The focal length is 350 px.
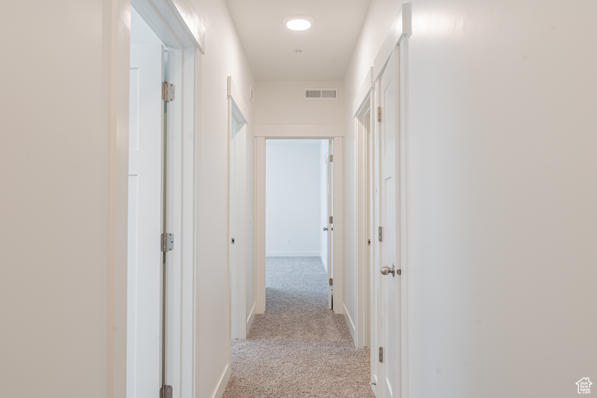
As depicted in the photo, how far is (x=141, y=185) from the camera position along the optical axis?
5.19ft

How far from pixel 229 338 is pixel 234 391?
0.34 metres

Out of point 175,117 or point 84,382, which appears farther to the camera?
point 175,117

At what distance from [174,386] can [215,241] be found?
2.50 ft

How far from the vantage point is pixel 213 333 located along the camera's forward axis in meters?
2.03

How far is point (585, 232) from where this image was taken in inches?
21.0

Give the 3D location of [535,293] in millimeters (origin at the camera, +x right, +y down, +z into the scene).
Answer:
(440, 176, 648)

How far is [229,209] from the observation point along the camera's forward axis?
2.50m

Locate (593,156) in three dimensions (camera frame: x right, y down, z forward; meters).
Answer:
(0.44, -0.06, 0.52)

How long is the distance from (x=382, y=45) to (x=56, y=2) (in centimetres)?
153

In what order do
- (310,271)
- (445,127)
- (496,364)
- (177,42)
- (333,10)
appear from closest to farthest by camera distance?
(496,364), (445,127), (177,42), (333,10), (310,271)

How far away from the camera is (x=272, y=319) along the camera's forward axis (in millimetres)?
3602

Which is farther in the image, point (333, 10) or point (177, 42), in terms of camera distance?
point (333, 10)

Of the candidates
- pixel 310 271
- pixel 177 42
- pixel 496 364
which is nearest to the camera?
pixel 496 364

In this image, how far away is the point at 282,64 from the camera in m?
3.39

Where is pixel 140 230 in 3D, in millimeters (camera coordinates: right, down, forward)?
(-712, 142, 1574)

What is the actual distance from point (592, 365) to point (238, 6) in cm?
257

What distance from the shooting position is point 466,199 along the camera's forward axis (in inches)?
36.4

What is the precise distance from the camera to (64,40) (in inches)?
28.3

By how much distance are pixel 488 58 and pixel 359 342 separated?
257cm

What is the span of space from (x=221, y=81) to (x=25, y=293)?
72.8 inches

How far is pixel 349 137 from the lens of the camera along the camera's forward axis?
3365 mm

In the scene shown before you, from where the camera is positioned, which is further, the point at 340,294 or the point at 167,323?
the point at 340,294
